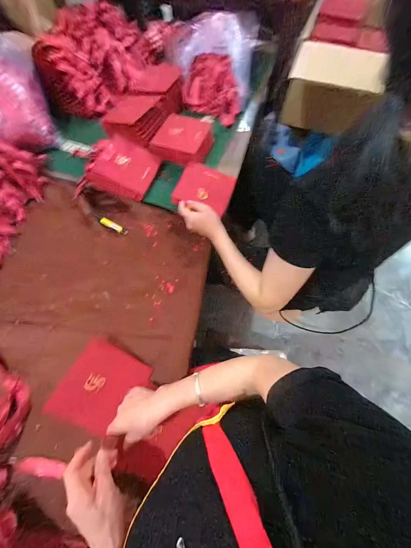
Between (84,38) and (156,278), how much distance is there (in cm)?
87.5

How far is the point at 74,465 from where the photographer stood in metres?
0.302

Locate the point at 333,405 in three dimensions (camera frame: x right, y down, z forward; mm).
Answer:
(133, 136, 219)

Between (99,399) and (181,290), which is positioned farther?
(181,290)

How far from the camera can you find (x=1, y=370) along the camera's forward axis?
0.422 meters

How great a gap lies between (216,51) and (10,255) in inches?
34.20

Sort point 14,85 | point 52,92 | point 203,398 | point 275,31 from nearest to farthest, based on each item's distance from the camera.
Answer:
point 203,398 → point 14,85 → point 52,92 → point 275,31

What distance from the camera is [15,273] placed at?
556 mm

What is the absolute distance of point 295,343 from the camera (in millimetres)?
953

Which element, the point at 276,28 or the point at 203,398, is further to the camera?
the point at 276,28

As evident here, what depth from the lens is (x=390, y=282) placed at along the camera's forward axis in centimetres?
99.4

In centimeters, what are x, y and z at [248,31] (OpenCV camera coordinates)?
(15.2, -86.3, 75.3)

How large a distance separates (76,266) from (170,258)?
0.234m

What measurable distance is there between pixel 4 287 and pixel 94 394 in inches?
15.33

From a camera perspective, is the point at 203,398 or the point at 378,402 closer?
the point at 203,398

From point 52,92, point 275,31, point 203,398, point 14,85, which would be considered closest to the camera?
point 203,398

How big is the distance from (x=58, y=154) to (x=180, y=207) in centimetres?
45.7

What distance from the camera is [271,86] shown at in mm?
873

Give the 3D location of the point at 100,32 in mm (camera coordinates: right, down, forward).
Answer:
(-353, -809, 709)

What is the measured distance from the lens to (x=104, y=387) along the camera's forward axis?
41.1cm

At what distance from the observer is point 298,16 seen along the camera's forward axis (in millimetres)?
736

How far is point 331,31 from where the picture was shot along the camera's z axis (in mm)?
750

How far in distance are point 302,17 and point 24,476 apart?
1.461m
